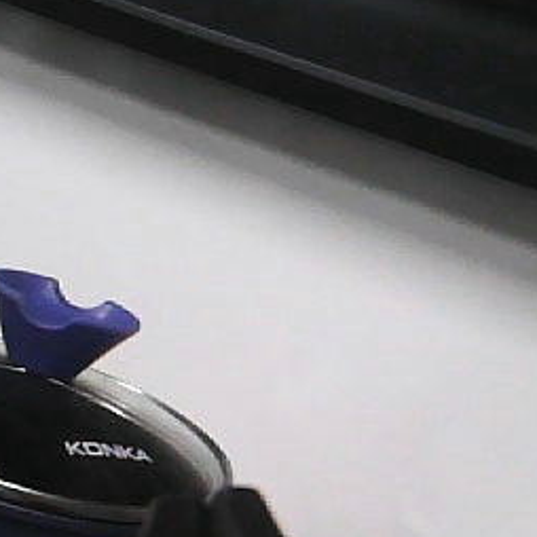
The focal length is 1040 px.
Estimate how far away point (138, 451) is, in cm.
39.3
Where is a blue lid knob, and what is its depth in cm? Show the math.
Pixel: (56, 339)
Opposite edges: (34, 373), (64, 298)
Span in the image = √((64 - 34)² + (373 - 298)²) = 81 px
Actual span ≈ 3.1 cm
Distance = focal length · actual span / span in the image = 1040 · 3.1 / 81 = 39.8 cm
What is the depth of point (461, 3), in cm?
56.3
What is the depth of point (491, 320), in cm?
58.4
